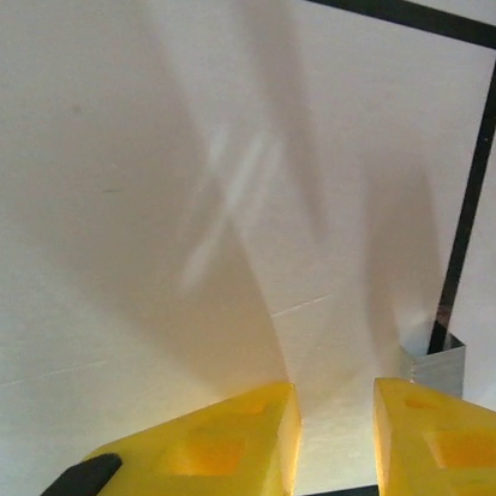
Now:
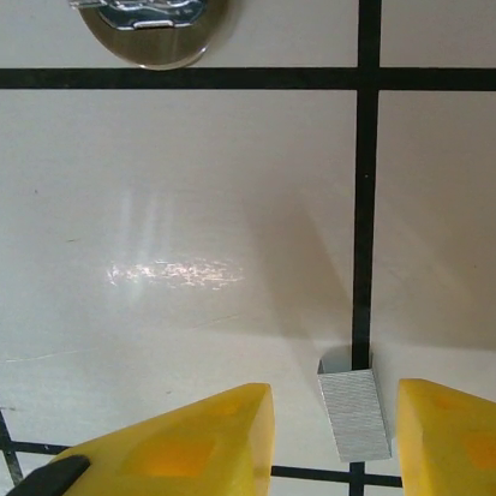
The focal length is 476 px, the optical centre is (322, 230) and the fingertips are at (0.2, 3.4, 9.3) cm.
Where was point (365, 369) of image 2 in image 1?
[454, 349]
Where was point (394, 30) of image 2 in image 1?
out of view
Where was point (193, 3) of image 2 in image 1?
out of view
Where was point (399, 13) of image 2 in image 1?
out of view
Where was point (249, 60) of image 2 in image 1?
out of view
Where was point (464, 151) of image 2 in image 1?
out of view
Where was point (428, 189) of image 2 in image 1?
out of view
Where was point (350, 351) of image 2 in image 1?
[430, 331]
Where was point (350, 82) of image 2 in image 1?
[493, 41]
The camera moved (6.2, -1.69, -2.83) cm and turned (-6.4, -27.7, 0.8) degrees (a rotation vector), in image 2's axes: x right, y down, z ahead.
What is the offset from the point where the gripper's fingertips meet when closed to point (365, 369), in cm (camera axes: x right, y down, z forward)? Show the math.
Match in image 1: (454, 349)
Lens distortion: small
With the camera's turn undone = (454, 349) rotated by (6.4, 27.7, -0.8) degrees = (762, 317)
Shift in x = 762 - 365 = 397 px
Pixels from centre = 762 - 322 = 440 px
Depth = (focal length * move right - pixels from centre * move ahead) / shift = (476 * 6.2 - 440 * (-2.83)) / 397 = (2951.2 - (-1245.2)) / 397 = 4196.4 / 397 = 10.6 cm
Right of the camera = (x - centre x) * depth / focal length = (365 - 322) * 10.6 / 476 = 1.0 cm
Down from the camera = (y - centre y) * depth / focal length = (369 - 230) * 10.6 / 476 = 3.1 cm
Offset = (right, down, depth) - fingertips = (1.0, 3.1, 10.6) - (0.2, 3.4, 9.3) = (0.8, -0.3, 1.3) cm
Would closing now pinch that exact spot? maybe
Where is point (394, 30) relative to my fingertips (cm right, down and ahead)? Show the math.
Match in image 1: out of view, so can't triangulate
Estimated depth ~ 8.3 cm
Right of the camera = (x - centre x) * depth / focal length = (394 - 322) * 8.3 / 476 = 1.3 cm
Down from the camera = (y - centre y) * depth / focal length = (30 - 230) * 8.3 / 476 = -3.5 cm
Offset = (right, down, depth) - fingertips = (1.3, -3.5, 8.3) - (0.2, 3.4, 9.3) = (1.1, -6.9, -1.0) cm
Would closing now pinch that exact spot? no
